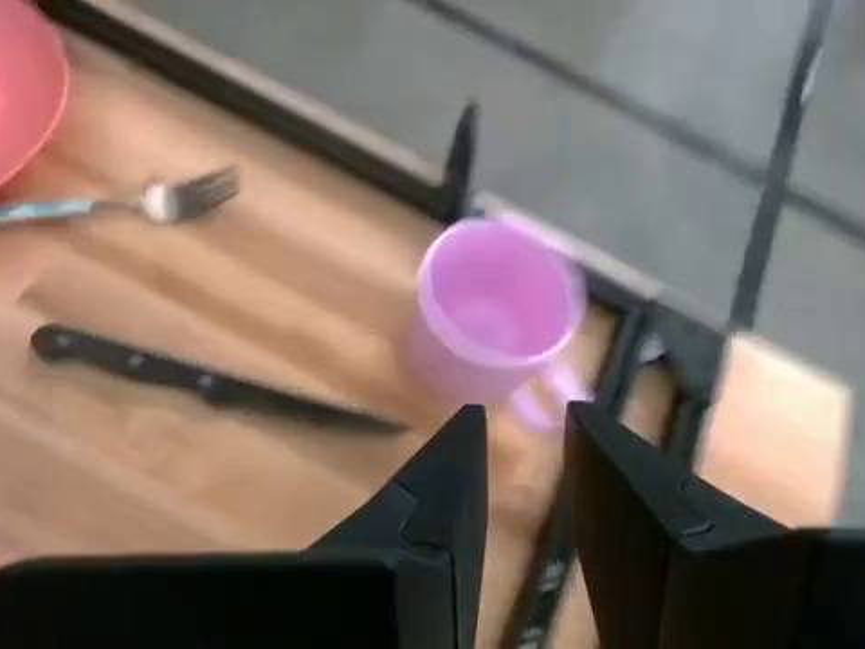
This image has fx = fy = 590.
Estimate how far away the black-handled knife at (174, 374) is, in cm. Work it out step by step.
Physical span: about 20.0 cm
Edges: (33, 337), (379, 430)
Span in the image = sqrt((379 - 33)^2 + (430 - 337)^2) = 358 px
Depth = focal length * physical span / span in the image = 590 * 20.0 / 358 = 33.0 cm
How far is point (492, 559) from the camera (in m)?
0.340
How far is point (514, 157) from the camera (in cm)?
160.6
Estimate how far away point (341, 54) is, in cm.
160.6
